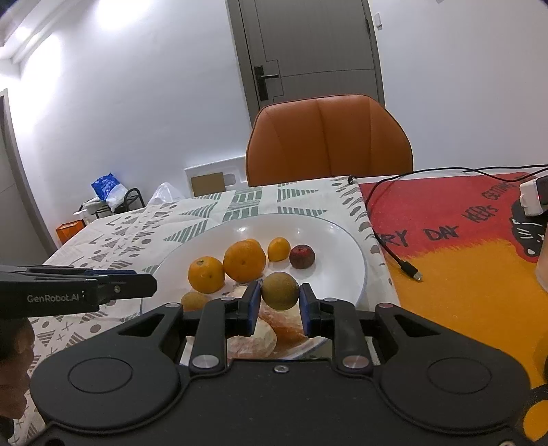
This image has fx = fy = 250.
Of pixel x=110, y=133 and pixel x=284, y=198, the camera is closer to pixel x=284, y=198.
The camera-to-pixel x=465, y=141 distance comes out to 28.7 inches.
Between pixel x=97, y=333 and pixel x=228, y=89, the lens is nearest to pixel x=97, y=333.
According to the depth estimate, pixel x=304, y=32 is 49.7 inches from the camera.
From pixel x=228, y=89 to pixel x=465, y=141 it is 54.5 inches.
